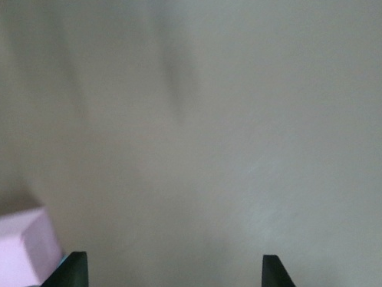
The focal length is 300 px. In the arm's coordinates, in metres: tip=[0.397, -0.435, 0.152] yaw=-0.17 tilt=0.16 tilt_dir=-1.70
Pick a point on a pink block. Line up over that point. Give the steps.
Pink block: at (8, 255)
Going straight down, the gripper lands at: (183, 179)
Error right in the picture: about -0.166 m
Error up in the picture: about -0.055 m
Picture right, in the arm's axes = (cos(yaw), sin(yaw)) = (cos(-0.17), sin(-0.17)) = (0.986, -0.169)
Picture up, in the arm's axes = (-sin(yaw), cos(yaw)) = (0.169, 0.986)
Move = error right * picture right + error up * picture up = -0.166 * (0.986, -0.169) + (-0.055) * (0.169, 0.986) = (-0.173, -0.026) m
Goal = tip + move = (0.397, -0.435) + (-0.173, -0.026) = (0.224, -0.461) m
Distance to move = sqrt((-0.173)^2 + (-0.026)^2) = 0.175 m
Already lined up (within 0.02 m)? 0.175 >= 0.02, so no
